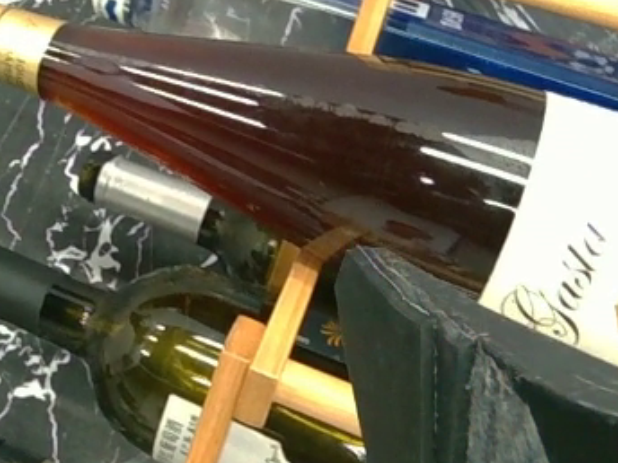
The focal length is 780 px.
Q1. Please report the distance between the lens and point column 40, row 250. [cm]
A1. 46.1cm

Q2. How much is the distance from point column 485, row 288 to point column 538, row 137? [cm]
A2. 4.4cm

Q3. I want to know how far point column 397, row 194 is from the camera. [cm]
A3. 23.1cm

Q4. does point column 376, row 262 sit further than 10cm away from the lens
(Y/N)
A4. Y

